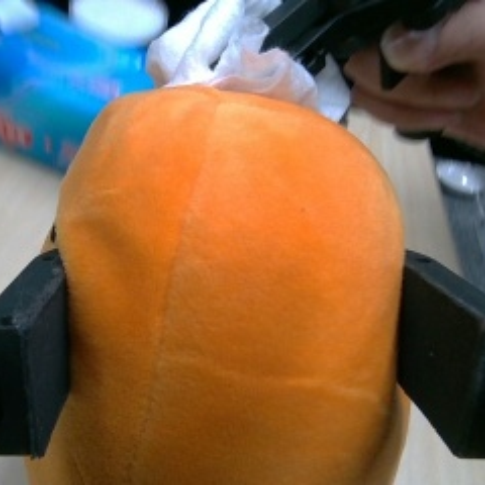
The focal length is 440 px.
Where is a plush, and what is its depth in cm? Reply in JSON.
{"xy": [229, 235], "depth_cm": 7.2}
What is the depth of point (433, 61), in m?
0.15
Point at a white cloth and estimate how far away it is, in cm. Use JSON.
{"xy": [215, 39], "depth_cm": 11.1}
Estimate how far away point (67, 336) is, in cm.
8.1
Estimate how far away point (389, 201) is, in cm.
8.4
